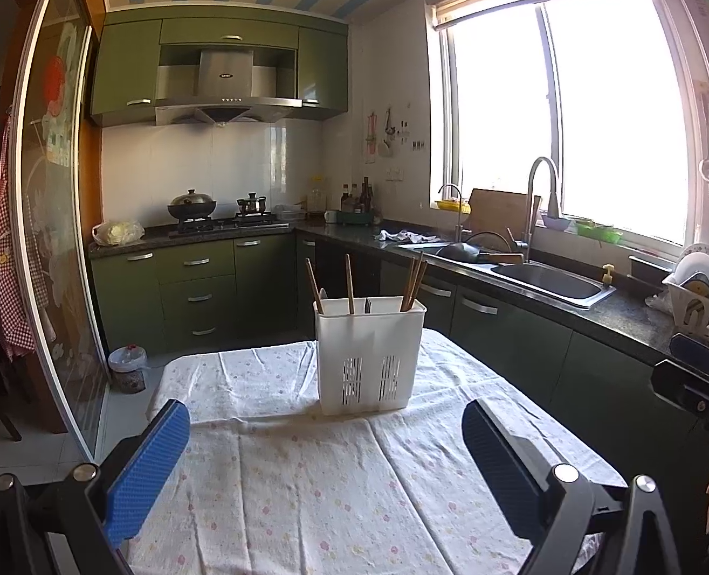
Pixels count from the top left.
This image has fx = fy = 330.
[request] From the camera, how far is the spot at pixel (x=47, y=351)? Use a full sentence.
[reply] In camera coordinates, the spot at pixel (x=47, y=351) has a depth of 0.726 metres.
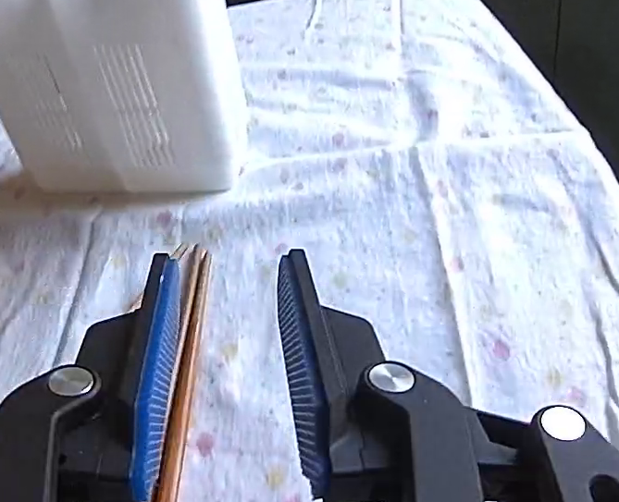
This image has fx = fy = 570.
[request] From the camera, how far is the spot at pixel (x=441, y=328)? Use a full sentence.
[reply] In camera coordinates, the spot at pixel (x=441, y=328) has a depth of 0.234 metres.
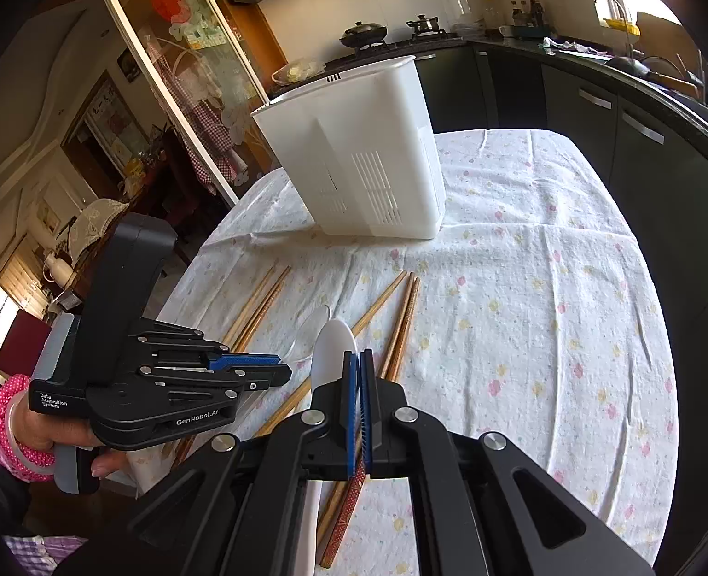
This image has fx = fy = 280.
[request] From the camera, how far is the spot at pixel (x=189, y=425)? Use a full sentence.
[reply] In camera coordinates, the spot at pixel (x=189, y=425) has a depth of 0.106 metres.
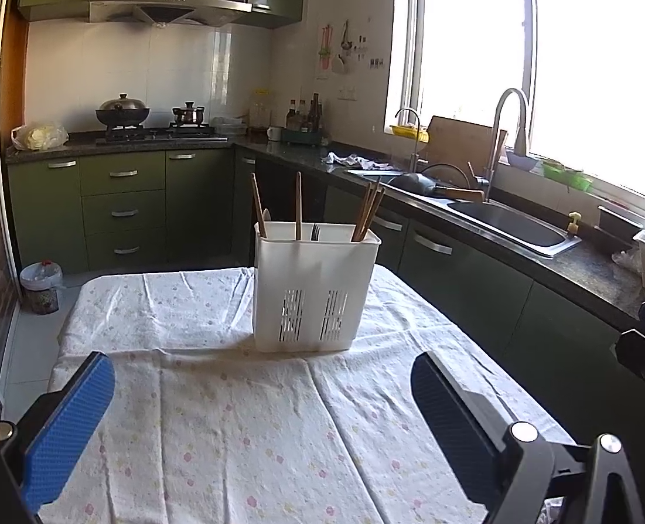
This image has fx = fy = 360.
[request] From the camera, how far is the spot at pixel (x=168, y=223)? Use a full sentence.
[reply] In camera coordinates, the spot at pixel (x=168, y=223) has a depth of 1.882 metres.
